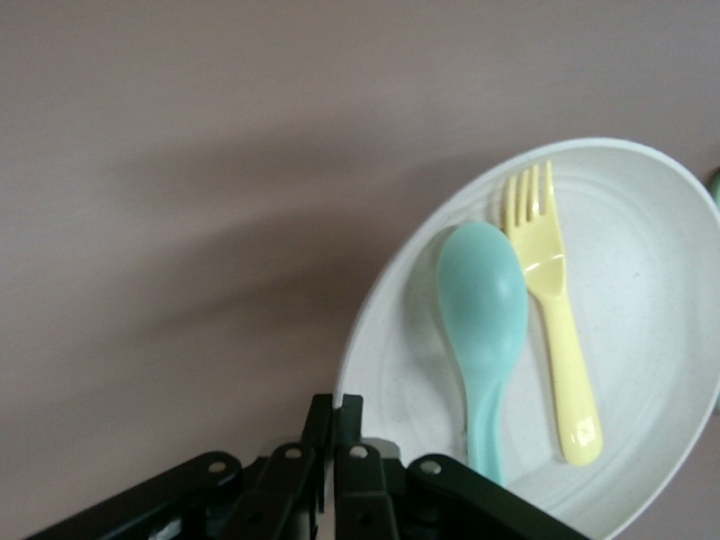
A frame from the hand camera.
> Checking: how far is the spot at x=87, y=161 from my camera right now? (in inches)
8.7 in.
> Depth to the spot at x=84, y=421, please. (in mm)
240 mm.
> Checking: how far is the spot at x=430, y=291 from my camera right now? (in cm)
17.0 cm.
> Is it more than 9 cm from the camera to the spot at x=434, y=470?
Yep.
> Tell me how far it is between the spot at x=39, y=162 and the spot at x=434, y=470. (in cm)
23.1 cm.
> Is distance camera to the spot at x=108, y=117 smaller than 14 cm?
Nope.
